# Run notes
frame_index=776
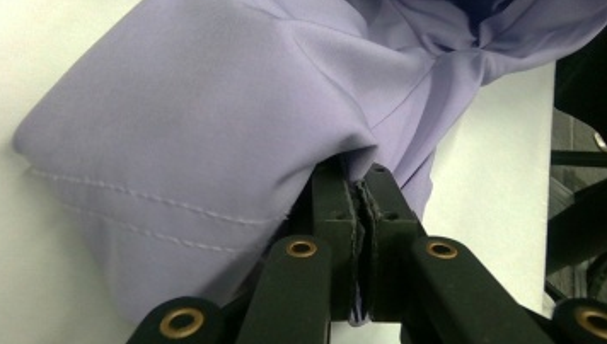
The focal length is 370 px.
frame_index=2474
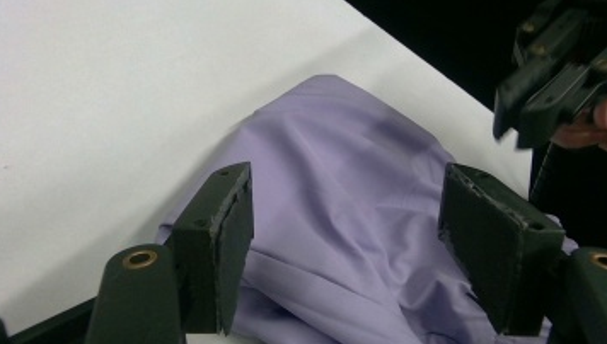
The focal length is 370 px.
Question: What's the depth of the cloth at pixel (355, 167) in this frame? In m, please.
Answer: 0.211

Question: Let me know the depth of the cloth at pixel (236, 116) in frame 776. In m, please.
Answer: 0.085

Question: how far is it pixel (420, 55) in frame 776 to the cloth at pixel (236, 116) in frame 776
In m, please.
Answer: 0.120

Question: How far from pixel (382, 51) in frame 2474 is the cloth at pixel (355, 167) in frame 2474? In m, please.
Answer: 0.232

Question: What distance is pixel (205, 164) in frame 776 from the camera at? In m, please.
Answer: 0.084

